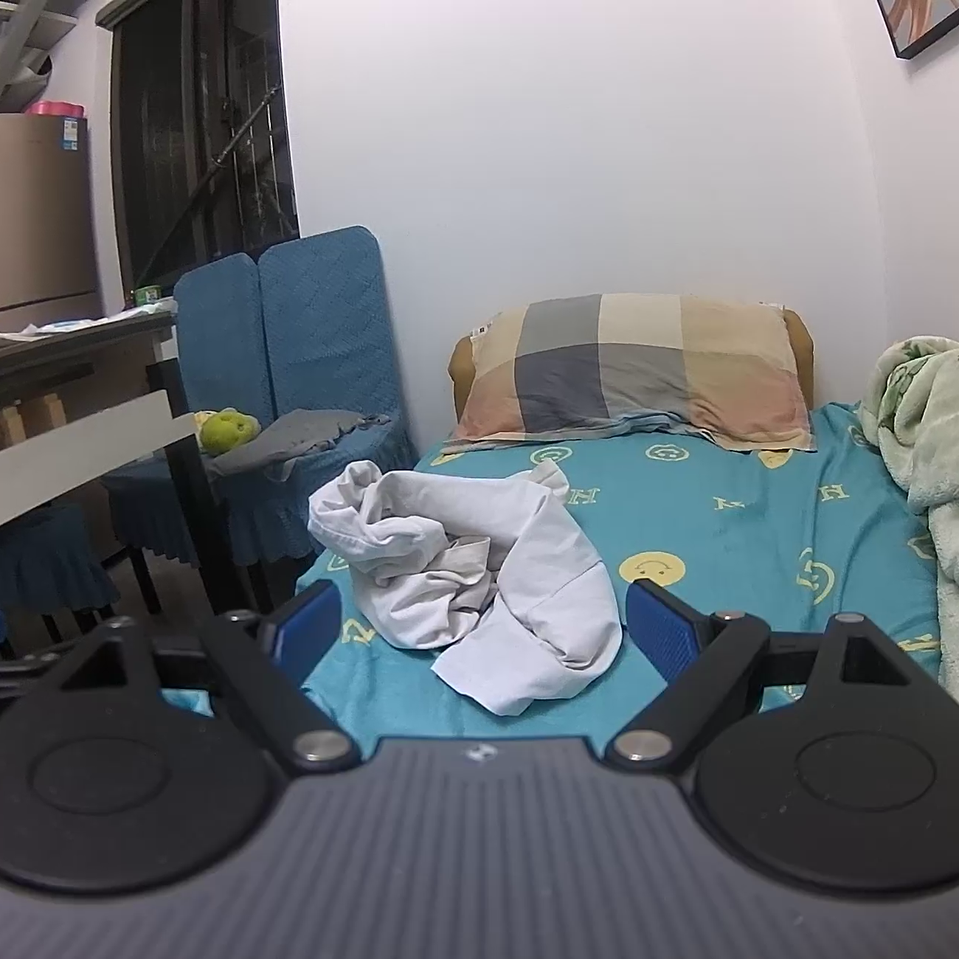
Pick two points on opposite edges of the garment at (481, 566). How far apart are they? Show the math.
True span ≈ 21.1 cm
Edges: (380, 631), (568, 512)
Span in the image = sqrt((568 - 380)^2 + (631 - 512)^2) = 222 px
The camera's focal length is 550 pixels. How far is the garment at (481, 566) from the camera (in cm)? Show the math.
Distance = focal length * true span / span in the image = 550 * 21.1 / 222 = 52.3 cm
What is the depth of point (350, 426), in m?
1.33
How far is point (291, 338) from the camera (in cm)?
147.5
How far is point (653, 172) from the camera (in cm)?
119.2
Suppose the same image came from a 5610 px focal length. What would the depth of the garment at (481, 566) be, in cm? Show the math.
Distance = focal length * true span / span in the image = 5610 * 21.1 / 222 = 533.2 cm
